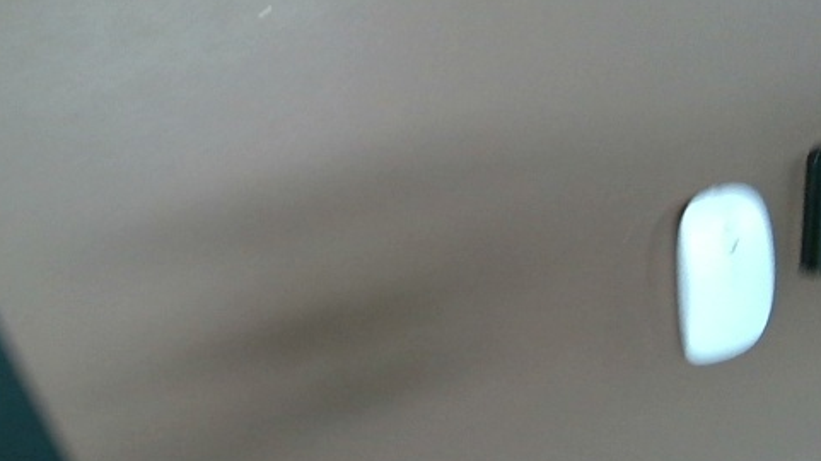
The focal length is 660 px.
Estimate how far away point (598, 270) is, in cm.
42.6
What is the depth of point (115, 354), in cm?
39.5
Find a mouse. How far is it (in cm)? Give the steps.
Position in the image: (727, 239)
Edge pixels: (726, 185), (726, 359)
Span in the image = 359 - 185 = 174 px
Physical span ≈ 12.0 cm
Distance = focal length · physical span / span in the image = 660 · 12.0 / 174 = 45.5 cm
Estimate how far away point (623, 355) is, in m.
0.447
